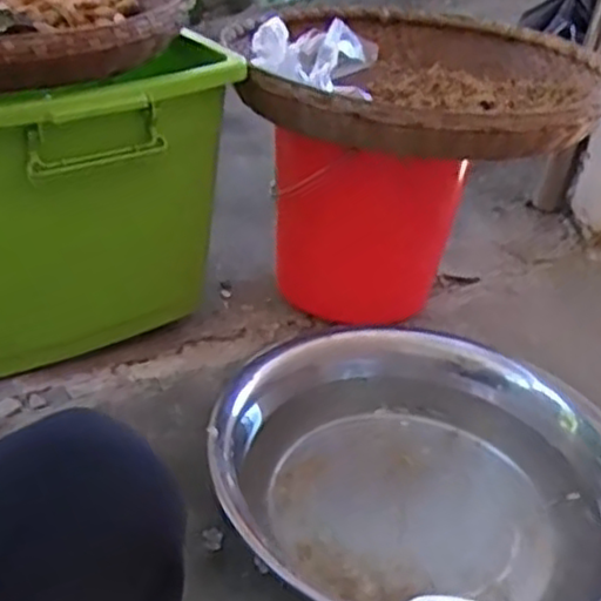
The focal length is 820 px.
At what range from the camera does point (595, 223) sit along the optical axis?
153.3 centimetres

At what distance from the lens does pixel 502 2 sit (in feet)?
8.250

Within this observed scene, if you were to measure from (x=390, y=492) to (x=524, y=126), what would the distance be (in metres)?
0.443

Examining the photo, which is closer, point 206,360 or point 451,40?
point 206,360

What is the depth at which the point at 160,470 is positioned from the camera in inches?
16.45

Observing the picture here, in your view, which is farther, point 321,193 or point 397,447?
point 321,193

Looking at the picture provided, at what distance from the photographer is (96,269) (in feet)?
3.297

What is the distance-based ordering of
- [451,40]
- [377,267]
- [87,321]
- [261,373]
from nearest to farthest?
[261,373]
[87,321]
[377,267]
[451,40]

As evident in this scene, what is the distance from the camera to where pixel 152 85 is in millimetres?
909

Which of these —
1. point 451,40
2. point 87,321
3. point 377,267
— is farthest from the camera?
point 451,40

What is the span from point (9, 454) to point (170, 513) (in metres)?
0.087

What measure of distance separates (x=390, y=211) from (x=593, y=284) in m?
0.465

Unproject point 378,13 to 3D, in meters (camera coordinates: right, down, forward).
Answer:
(0.126, -0.471, 1.404)

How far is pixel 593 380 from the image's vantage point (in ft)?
4.002

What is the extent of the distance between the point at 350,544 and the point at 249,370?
0.228 meters

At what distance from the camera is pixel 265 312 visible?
1.233m

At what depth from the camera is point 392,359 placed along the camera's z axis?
1013 millimetres

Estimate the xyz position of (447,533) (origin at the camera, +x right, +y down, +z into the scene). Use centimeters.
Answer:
(15.5, 24.6, 85.7)

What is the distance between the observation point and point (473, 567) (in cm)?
83.3

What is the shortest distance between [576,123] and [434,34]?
1.497 feet

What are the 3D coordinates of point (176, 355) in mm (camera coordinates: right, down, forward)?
(-172, 76, 1123)

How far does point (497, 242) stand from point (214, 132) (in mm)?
678

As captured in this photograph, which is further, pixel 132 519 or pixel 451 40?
pixel 451 40
